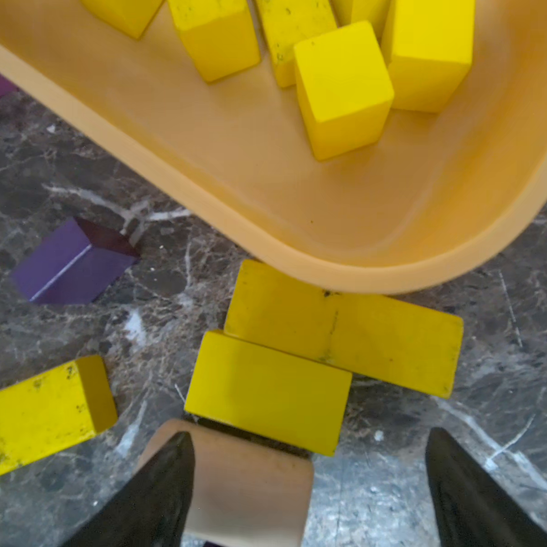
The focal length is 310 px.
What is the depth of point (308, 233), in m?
0.135
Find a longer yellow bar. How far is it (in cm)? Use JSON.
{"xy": [390, 346], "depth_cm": 11.8}
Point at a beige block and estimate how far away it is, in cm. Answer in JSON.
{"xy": [248, 483], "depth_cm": 10.4}
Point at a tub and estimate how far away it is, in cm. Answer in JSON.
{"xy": [348, 277], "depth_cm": 7.0}
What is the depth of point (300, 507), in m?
0.102
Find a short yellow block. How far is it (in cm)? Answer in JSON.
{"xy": [266, 393], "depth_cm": 11.8}
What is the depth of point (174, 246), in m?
0.140
